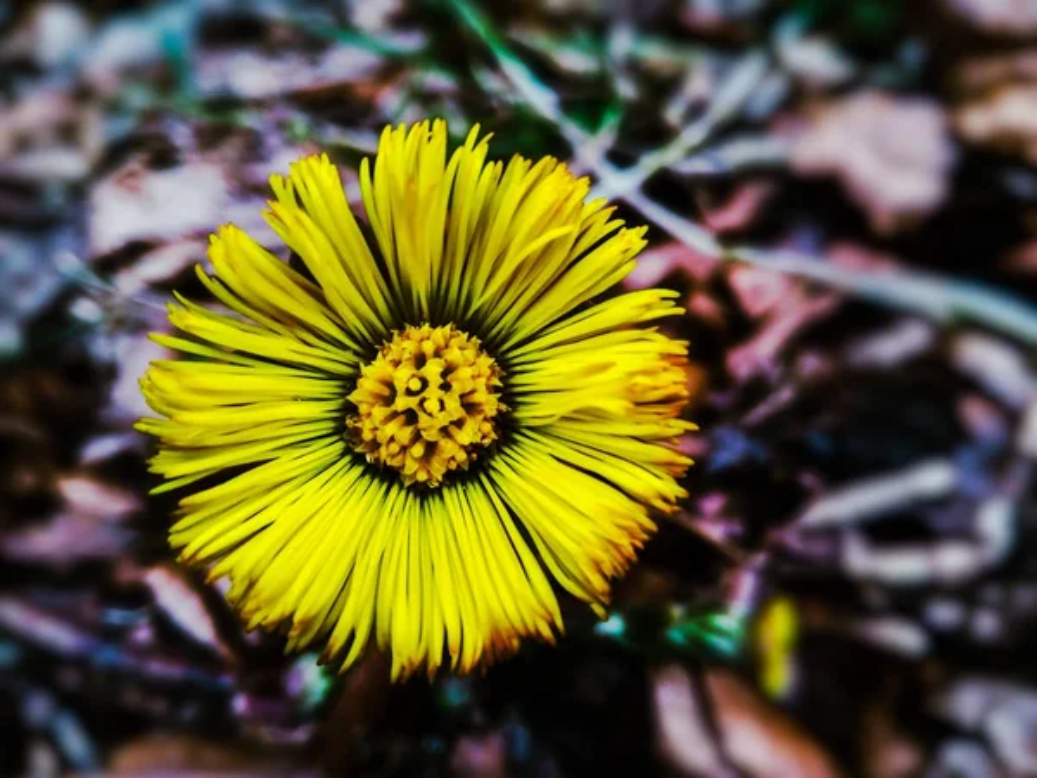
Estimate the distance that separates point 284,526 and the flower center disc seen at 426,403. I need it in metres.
0.010 metres.
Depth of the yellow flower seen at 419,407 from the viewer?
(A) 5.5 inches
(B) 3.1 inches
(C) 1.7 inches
(B) 3.1 inches
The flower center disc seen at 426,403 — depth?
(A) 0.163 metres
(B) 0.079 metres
(B) 0.079 metres
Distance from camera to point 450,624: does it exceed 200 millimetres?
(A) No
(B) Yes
(A) No
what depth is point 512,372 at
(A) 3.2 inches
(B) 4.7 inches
(A) 3.2 inches
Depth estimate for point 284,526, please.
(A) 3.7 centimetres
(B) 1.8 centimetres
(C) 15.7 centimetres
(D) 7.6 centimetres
(D) 7.6 centimetres
